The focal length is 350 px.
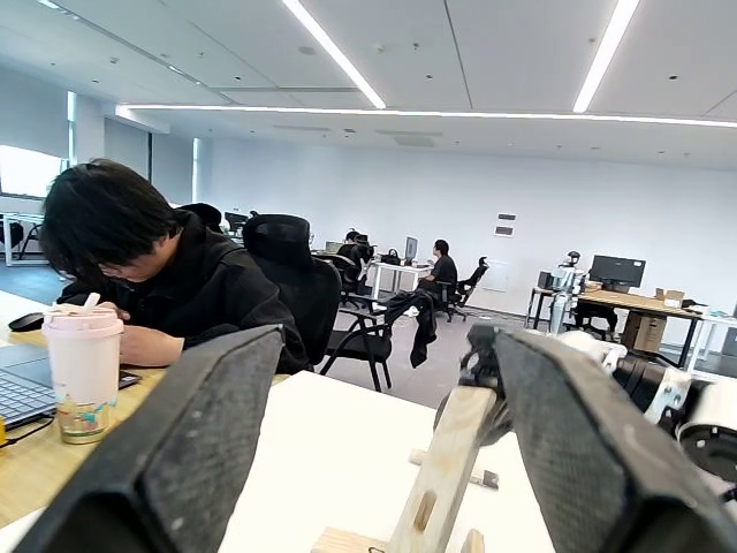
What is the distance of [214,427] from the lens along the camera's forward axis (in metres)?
0.07

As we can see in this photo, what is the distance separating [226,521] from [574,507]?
66 mm

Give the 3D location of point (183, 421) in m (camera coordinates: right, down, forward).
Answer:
(-0.032, 0.019, 0.057)

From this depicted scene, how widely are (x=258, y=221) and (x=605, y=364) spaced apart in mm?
992

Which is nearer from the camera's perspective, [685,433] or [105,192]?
[685,433]

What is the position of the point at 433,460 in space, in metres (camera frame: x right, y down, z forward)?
(0.045, 0.129, 0.287)

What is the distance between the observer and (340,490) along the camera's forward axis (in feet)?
1.47

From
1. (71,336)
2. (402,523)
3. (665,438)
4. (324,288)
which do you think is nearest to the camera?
(665,438)

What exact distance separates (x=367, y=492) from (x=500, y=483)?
7.74 inches

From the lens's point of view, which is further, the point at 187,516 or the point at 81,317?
the point at 81,317

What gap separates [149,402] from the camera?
0.196 ft

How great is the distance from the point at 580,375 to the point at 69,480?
85 mm

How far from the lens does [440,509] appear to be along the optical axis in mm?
266

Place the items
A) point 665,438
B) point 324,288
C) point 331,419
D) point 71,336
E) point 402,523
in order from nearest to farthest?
1. point 665,438
2. point 402,523
3. point 71,336
4. point 331,419
5. point 324,288

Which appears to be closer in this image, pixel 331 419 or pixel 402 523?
pixel 402 523

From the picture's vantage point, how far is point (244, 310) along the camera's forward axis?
2.686 ft

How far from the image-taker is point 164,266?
78.8cm

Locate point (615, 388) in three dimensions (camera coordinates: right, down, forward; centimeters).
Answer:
(4.4, 1.6, 6.5)

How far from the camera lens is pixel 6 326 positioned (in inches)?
31.76

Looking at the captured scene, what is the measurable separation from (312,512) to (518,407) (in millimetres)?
405

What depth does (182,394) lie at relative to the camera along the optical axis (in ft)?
0.20

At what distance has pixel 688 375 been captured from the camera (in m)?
0.32

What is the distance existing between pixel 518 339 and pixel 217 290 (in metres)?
0.84
